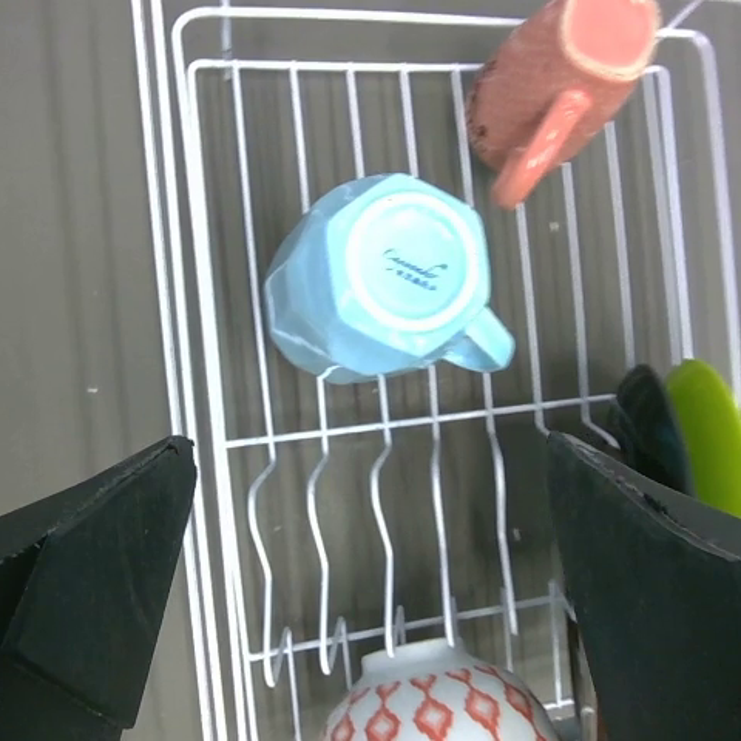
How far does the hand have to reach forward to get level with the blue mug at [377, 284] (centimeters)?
About 7.1 cm.
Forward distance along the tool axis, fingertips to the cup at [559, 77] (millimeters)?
About 180 mm.
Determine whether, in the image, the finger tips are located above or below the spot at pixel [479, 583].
Above.
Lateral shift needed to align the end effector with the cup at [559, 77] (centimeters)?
8.1 cm to the right.
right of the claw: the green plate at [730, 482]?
Yes.
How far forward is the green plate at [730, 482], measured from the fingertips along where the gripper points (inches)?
About 1.7 in.
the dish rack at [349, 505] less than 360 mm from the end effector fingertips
Yes.
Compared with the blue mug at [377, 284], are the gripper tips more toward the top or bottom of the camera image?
Bottom.
